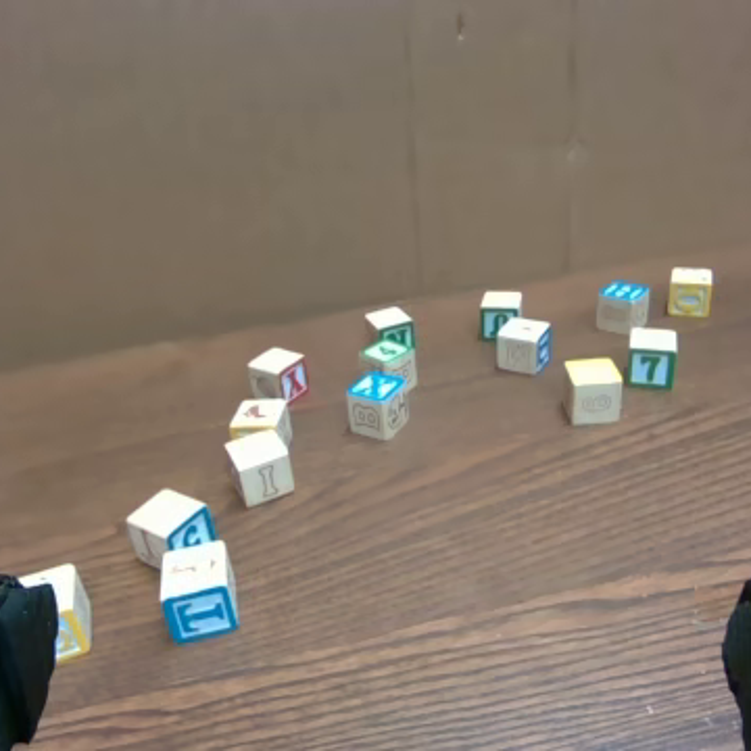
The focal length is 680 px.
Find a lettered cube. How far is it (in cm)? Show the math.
Pixel: (201, 612)
Edges: (189, 549), (207, 637)
Apparent size = √((207 − 189)² + (637 − 549)²) = 90 px
Physical size ≈ 4.1 cm
Depth = focal length × physical size / apparent size = 680 × 4.1 / 90 = 31.0 cm
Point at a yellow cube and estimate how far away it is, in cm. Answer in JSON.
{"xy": [691, 280], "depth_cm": 54.0}
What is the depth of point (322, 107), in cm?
56.4
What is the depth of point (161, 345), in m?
0.613
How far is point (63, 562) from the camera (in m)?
0.370
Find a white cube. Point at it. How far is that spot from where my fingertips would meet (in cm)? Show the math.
Where the fingertips would meet: pixel (356, 616), depth ≈ 9.5 cm
White cube: pixel (261, 459), depth ≈ 38.4 cm
Ahead = object depth − fingertip depth = 38.4 − 9.5 = 28.9 cm
Right of the fingertips ≈ -5.6 cm
Down from the fingertips ≈ 1.3 cm
Distance = √(ahead² + right² + down²) = √(28.9² + (-5.6)² + 1.3²) = 29.5 cm
